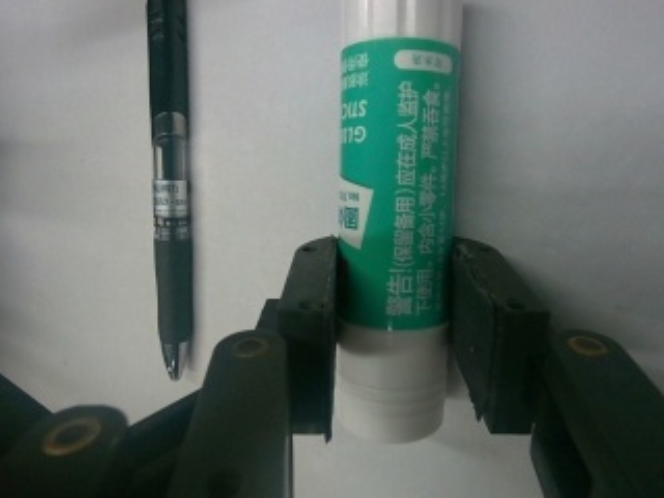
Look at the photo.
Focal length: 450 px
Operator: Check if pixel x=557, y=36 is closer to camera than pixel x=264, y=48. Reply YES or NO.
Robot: YES
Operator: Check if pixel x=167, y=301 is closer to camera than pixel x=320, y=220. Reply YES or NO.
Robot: NO
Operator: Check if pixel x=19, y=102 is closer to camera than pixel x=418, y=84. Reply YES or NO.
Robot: NO
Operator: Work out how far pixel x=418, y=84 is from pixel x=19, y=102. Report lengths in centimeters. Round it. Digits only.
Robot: 24
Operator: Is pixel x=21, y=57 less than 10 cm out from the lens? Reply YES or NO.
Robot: NO
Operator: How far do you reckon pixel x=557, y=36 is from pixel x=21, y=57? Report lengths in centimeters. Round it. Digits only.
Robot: 25
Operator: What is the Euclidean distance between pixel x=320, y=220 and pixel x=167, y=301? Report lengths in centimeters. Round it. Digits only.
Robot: 7
